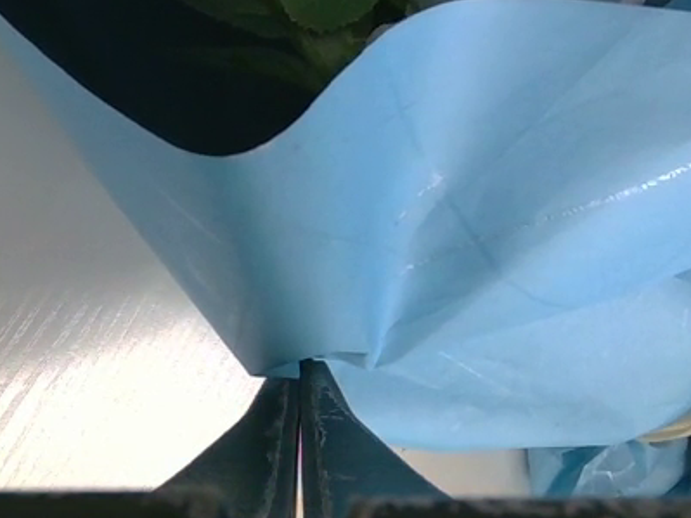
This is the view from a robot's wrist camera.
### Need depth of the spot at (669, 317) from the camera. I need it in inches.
6.7

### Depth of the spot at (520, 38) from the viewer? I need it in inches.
4.8

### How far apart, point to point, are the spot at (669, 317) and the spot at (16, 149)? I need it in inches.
6.0

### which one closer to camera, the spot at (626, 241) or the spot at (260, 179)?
spot at (260, 179)

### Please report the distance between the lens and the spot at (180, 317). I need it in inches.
6.2

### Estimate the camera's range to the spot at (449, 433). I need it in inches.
6.4

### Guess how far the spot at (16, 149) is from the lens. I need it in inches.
4.9

